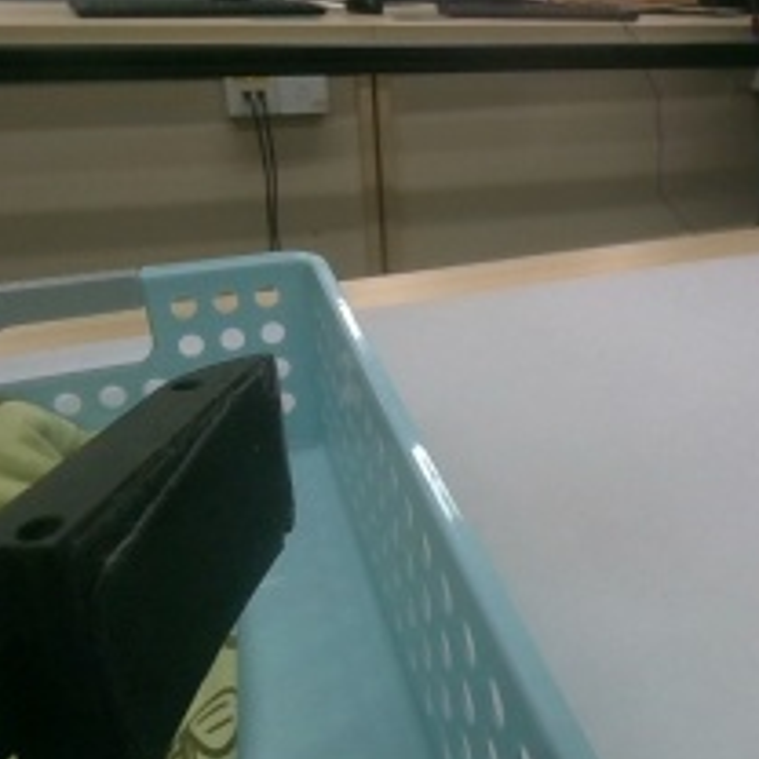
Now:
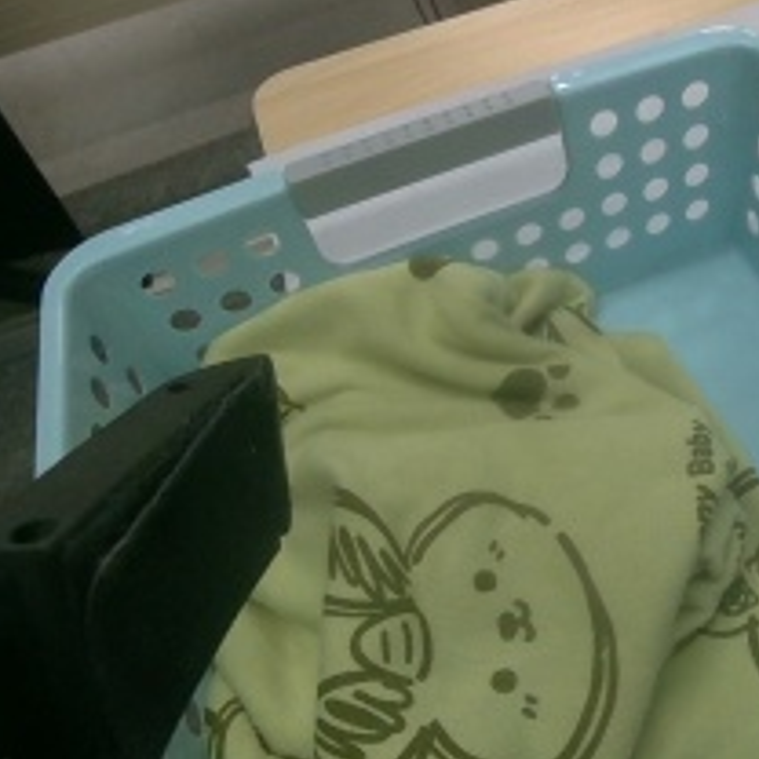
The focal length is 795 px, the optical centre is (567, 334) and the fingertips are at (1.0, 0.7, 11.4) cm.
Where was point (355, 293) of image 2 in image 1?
out of view
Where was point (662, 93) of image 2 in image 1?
[236, 290]
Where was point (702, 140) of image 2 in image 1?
[279, 337]
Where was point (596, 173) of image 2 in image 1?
[179, 350]
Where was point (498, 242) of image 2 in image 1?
[81, 398]
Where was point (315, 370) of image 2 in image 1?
out of view
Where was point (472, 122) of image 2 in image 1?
[60, 284]
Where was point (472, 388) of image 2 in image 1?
out of view
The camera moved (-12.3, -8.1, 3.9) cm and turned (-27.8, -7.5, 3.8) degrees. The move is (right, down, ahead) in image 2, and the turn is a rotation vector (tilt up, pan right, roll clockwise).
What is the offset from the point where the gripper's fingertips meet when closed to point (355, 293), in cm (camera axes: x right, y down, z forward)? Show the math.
In image 1: out of view, so can't triangulate
Estimated depth ≈ 23.6 cm
Right of the camera = (x - centre x) · depth / focal length = (355 - 567) · 23.6 / 795 = -6.3 cm
Down from the camera = (y - centre y) · depth / focal length = (293 - 334) · 23.6 / 795 = -1.2 cm
Offset = (right, down, depth) - fingertips = (-6.3, -1.2, 23.6) - (1.0, 0.7, 11.4) = (-7.3, -1.9, 12.2) cm
Between the fingers? no
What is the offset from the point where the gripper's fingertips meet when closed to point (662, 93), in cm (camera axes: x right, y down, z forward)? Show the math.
In image 1: (236, 290)
Lens distortion: small
Corrected for the turn = (236, 290) rotated by (27.8, 7.5, -3.8) degrees = (298, -107)
Parallax in x = 298 - 662 = -364 px
Pixels from centre = 298 - 567 = -269 px
Depth = (focal length · move right - pixels from centre · move ahead) / parallax = (795 · (-12.3) - (-269) · 3.9) / (-364) = (-9778.5 - (-1049.1)) / (-364) = -8729.4 / (-364) = 24.0 cm
Right of the camera = (x - centre x) · depth / focal length = (662 - 567) · 24.0 / 795 = 2.9 cm
Down from the camera = (y - centre y) · depth / focal length = (93 - 334) · 24.0 / 795 = -7.3 cm
Offset = (right, down, depth) - fingertips = (2.9, -7.3, 24.0) - (1.0, 0.7, 11.4) = (1.9, -8.0, 12.6) cm
Between the fingers? no
